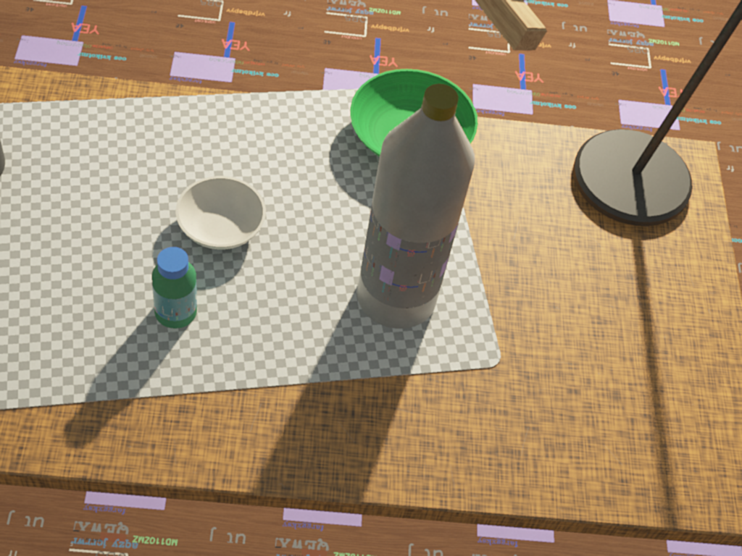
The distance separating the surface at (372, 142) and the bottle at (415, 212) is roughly 32 cm.
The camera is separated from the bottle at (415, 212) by 107 cm.
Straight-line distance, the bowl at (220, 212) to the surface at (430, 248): 29 cm.
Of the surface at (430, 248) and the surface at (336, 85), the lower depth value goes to the surface at (430, 248).
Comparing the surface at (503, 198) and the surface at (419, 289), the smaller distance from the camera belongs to the surface at (419, 289).
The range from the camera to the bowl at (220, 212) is 129 cm.
